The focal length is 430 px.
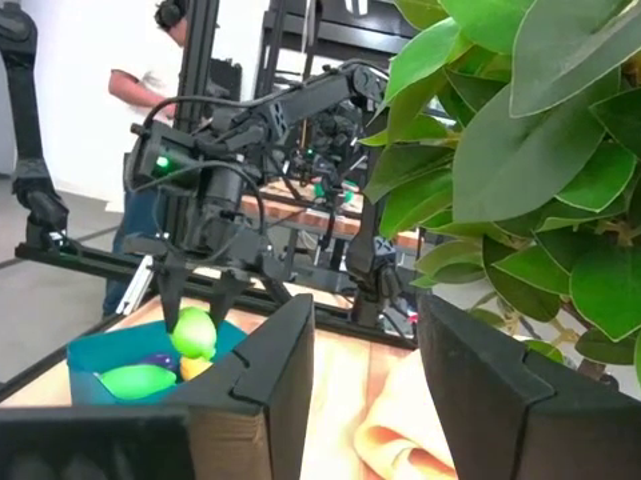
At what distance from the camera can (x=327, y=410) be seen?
0.542 meters

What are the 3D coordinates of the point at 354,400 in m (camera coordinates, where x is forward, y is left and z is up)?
(0.570, -0.045, -0.211)

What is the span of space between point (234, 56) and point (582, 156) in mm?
4189

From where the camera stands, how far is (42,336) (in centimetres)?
216.1

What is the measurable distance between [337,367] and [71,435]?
25.03 inches

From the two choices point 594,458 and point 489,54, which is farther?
point 489,54

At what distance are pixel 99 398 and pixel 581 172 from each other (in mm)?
438

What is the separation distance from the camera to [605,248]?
4.18 inches

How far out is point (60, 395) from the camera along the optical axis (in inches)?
18.72

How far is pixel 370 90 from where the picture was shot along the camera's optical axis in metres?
0.625

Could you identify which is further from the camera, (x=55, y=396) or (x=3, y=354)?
(x=3, y=354)

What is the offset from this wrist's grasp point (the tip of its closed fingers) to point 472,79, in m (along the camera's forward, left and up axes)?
(0.009, -0.028, 0.062)

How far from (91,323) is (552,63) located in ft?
8.699

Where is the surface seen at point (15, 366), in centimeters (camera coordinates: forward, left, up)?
(191.6, 132.1, -54.8)

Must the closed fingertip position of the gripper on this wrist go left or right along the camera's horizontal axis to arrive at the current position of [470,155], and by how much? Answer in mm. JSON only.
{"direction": "right", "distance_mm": 22}

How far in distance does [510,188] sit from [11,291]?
10.012ft

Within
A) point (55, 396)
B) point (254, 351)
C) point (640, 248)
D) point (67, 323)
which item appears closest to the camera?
point (254, 351)

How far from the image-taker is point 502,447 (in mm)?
69

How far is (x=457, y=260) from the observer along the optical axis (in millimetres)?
171

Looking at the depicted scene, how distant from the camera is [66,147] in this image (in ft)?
12.424

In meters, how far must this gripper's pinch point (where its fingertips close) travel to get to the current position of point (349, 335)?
0.660

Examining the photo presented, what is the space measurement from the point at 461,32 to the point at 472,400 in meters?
0.084

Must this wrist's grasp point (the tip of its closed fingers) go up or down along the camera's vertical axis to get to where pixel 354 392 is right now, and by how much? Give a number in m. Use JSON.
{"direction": "down", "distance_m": 0.188}

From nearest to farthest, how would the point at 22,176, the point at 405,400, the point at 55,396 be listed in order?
the point at 55,396 < the point at 405,400 < the point at 22,176

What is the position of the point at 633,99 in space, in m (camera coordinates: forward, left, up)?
(0.087, -0.065, 0.029)

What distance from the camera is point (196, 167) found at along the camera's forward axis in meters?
0.479

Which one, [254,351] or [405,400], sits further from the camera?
[405,400]
